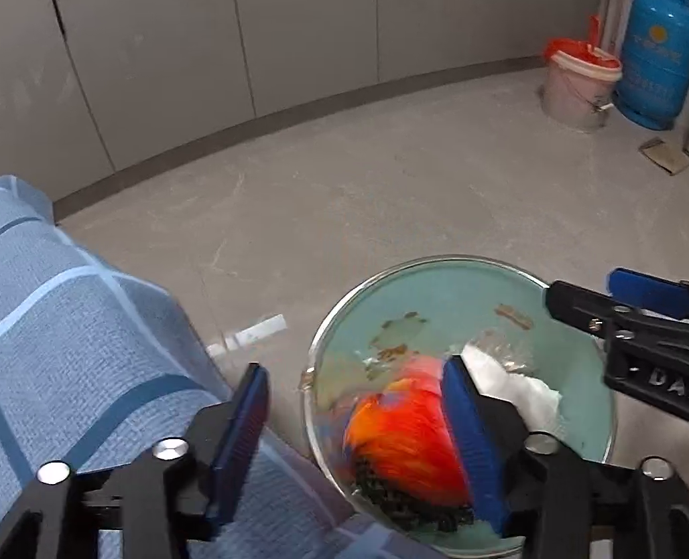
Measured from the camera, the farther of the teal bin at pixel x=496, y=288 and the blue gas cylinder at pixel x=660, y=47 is the blue gas cylinder.
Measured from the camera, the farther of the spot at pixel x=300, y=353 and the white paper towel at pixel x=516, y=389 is the spot at pixel x=300, y=353.
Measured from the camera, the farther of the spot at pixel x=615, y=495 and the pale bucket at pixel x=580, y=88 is the pale bucket at pixel x=580, y=88.
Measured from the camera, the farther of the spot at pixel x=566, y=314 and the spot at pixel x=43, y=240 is the spot at pixel x=43, y=240.
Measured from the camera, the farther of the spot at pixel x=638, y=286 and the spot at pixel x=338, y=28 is the spot at pixel x=338, y=28.
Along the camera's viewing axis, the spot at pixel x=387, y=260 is 85.0 centimetres out.
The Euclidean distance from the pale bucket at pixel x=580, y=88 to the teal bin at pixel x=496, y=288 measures 111.1 centimetres.
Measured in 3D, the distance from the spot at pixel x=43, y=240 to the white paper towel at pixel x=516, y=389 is 35.9 centimetres.
